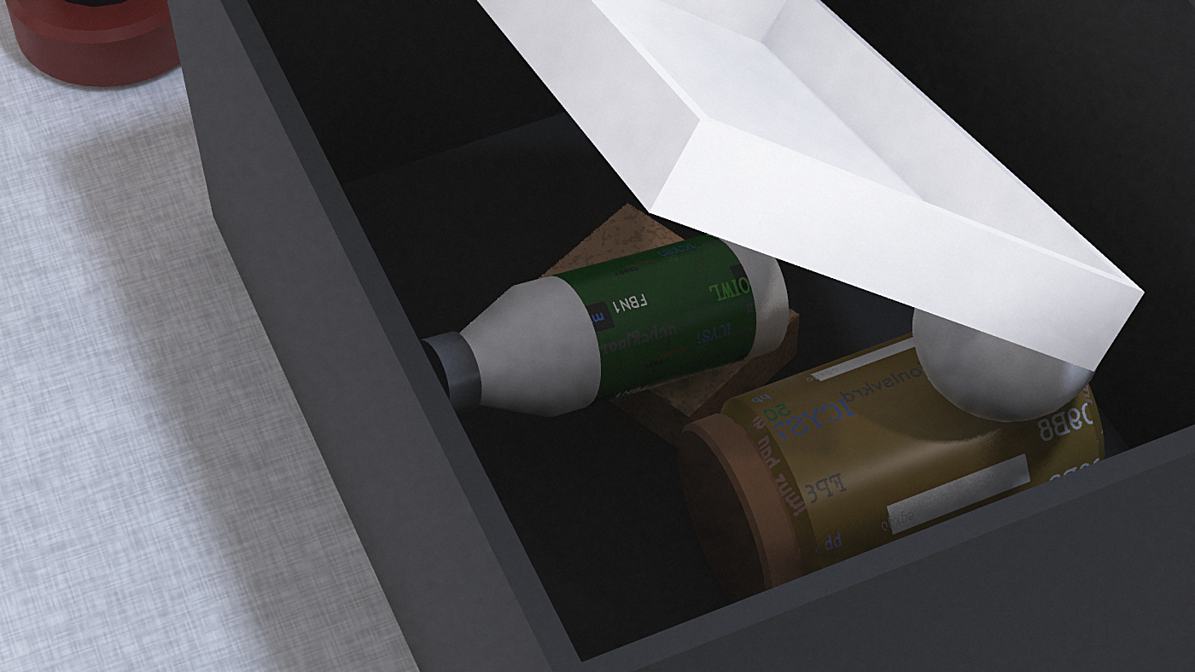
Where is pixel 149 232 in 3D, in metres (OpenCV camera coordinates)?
(-0.192, -0.045, 1.025)

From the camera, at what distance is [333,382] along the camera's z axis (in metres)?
0.85

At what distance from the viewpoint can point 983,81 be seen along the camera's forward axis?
0.96 metres

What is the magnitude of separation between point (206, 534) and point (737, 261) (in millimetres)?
231

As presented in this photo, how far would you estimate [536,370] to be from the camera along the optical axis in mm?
861

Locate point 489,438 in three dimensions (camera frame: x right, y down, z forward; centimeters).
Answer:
(-4.3, 4.1, 95.0)

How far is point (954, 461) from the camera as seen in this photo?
0.85 metres

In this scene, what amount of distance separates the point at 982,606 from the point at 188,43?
39.8cm

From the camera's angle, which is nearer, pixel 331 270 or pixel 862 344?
pixel 331 270

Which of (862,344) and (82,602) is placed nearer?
(82,602)

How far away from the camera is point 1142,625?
2.451ft

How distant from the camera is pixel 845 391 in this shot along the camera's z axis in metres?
0.86

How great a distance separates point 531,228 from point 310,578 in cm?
19.3

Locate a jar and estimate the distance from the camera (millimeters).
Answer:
(857,465), 840 millimeters

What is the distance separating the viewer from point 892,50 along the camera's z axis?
1.03 meters

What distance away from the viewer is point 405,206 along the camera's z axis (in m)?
1.03

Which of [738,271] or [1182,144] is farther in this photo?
[738,271]

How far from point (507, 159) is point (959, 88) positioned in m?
0.20
